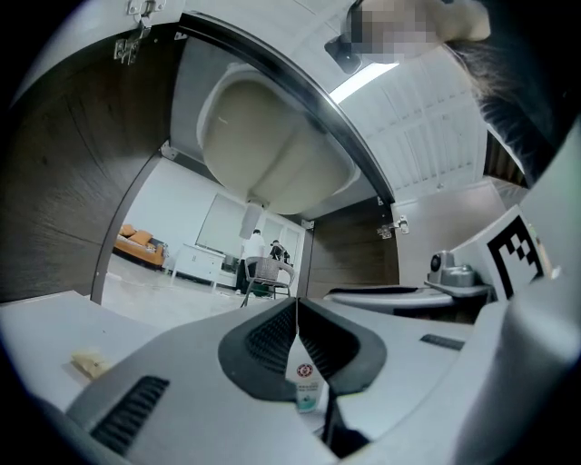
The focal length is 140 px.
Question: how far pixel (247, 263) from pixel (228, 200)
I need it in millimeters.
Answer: ~3386mm

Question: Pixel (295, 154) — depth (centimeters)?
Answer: ~28.0cm

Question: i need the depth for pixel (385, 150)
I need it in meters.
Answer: ~2.177m

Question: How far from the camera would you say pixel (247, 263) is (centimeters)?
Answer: ~133.9cm

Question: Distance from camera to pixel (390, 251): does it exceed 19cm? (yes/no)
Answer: yes

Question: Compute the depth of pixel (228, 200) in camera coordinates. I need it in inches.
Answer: ~159.6in

